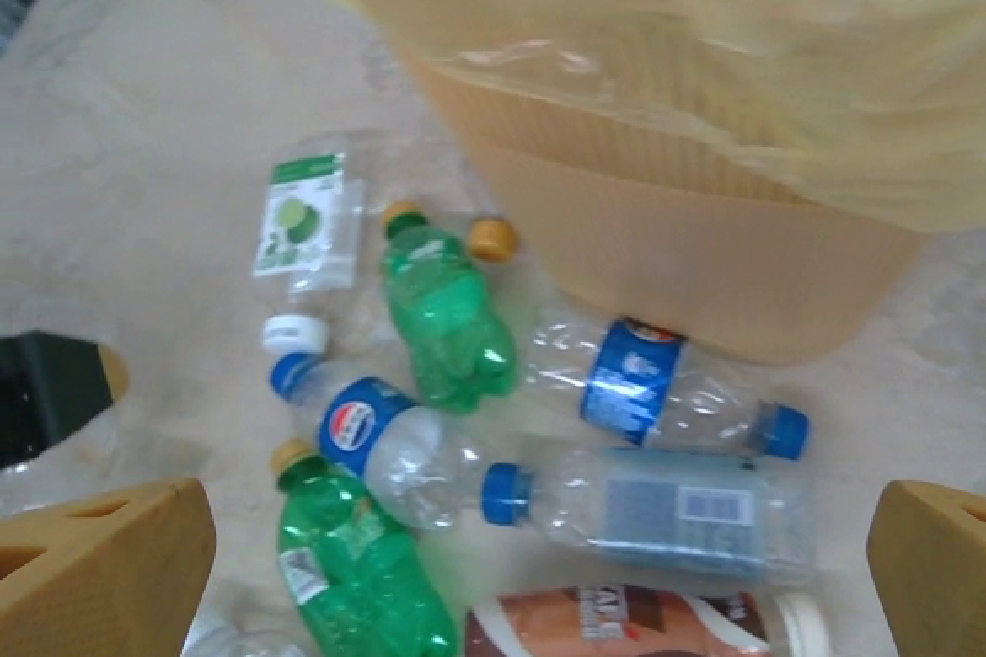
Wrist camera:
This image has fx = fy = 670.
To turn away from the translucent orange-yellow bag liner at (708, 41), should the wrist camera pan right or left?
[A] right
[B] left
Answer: B
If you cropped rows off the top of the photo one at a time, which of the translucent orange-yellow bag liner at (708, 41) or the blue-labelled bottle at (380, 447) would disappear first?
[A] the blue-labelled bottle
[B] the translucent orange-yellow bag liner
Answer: B
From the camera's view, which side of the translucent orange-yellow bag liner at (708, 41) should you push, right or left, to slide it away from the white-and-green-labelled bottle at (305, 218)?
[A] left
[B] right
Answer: A
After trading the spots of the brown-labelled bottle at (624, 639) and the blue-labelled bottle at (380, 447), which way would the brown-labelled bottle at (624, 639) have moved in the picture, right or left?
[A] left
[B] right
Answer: A
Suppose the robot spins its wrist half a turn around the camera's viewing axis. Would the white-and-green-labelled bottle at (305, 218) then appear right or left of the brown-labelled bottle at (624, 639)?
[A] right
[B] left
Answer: A
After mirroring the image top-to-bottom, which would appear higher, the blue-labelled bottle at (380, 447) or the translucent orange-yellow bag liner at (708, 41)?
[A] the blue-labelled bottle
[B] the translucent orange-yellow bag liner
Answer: A
